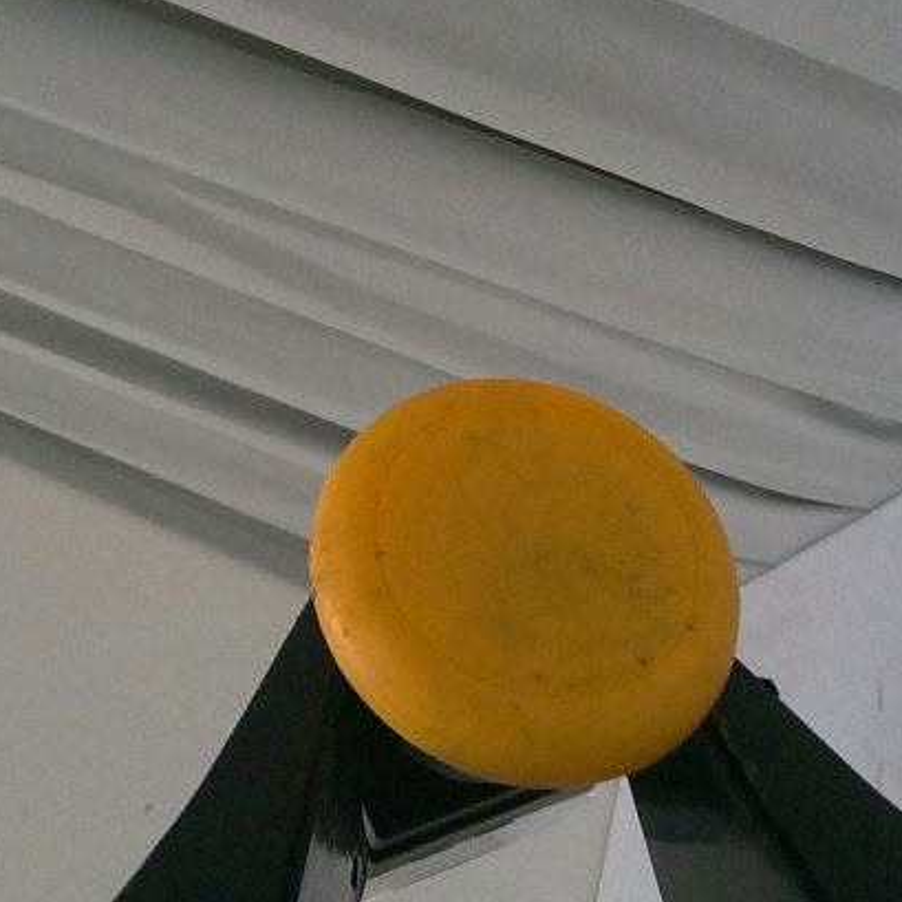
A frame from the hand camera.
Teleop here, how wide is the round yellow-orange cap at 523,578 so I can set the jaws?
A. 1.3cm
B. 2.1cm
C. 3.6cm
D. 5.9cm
C.
